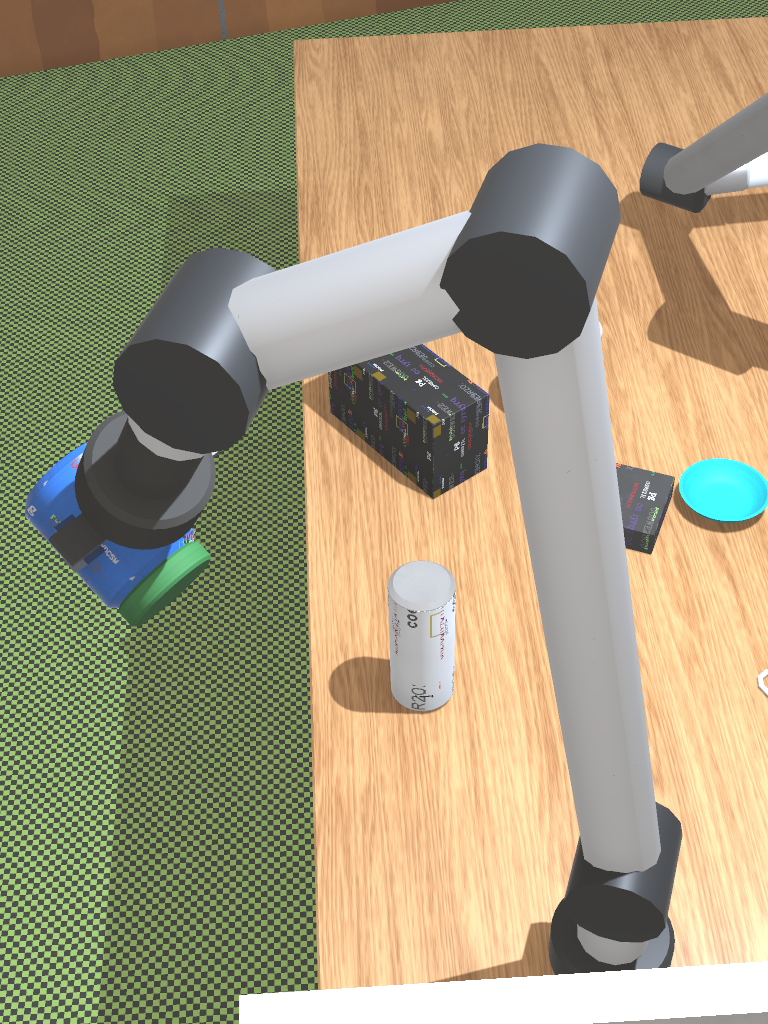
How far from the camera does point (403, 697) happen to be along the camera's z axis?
1205mm

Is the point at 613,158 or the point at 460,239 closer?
the point at 460,239

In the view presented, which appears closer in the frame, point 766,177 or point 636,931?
point 636,931

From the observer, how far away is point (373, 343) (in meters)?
0.66

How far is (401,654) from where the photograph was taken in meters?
1.17

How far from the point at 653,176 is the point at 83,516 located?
98.6 cm

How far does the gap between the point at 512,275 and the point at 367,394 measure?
0.78 meters

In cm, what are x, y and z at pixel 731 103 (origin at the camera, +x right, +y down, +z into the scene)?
(45.2, -53.1, 189.9)

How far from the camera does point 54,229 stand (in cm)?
301.9

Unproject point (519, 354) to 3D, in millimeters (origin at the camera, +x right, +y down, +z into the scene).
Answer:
(60, -70, 650)

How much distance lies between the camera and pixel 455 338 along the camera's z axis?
1566 mm

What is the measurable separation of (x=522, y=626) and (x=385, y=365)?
289 mm

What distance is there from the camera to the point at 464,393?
1.35 meters

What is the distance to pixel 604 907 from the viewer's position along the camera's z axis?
94.5 centimetres

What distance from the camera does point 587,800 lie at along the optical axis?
2.922 ft

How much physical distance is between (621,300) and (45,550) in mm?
1150

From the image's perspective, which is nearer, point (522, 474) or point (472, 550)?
point (522, 474)
